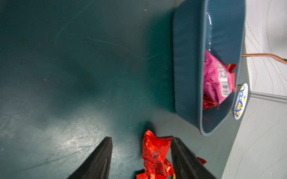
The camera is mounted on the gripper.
In the approach direction, what's the distance between the fingertips and the dark blue storage box located at (186, 62)?
98 millimetres.

Right or left: which way to slide the gripper toward the dark blue storage box located at (186, 62)?
Right.

Please report the up or down distance, in the wrist camera image, between the gripper's pointing line and the dark blue storage box located at (186, 62).
49 millimetres up.

